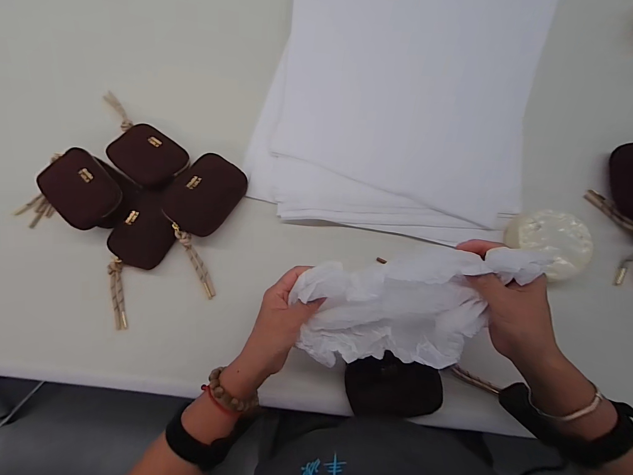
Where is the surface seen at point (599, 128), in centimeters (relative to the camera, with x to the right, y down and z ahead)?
(61.3, -23.6, 65.6)

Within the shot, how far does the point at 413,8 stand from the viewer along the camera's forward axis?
22.59 inches

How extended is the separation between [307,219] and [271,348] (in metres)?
0.194

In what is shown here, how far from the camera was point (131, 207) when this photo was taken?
1.433 feet

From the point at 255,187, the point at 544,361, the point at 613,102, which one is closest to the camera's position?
the point at 544,361

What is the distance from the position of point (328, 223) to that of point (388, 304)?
176mm

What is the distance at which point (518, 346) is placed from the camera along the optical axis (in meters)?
0.284

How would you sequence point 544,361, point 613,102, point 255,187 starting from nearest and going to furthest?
1. point 544,361
2. point 255,187
3. point 613,102

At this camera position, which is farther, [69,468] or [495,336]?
[69,468]

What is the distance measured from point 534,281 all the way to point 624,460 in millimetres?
182

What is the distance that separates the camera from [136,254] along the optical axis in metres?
0.439

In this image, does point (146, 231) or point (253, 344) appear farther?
point (146, 231)

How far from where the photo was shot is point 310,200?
1.448 feet

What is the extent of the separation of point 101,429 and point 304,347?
1.533 m

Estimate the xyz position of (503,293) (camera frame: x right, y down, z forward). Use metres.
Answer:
(0.174, 0.052, 0.282)

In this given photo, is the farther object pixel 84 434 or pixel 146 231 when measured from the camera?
pixel 84 434

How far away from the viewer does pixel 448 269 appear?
28.4 cm

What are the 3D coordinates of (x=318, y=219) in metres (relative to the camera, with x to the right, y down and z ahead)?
(0.003, -0.027, 0.442)

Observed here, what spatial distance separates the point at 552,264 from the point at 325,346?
1.019 ft

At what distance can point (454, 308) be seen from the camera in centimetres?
30.1

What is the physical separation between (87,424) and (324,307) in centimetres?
156.4

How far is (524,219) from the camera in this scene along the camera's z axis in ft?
1.351

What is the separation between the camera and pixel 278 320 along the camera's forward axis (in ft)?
1.051
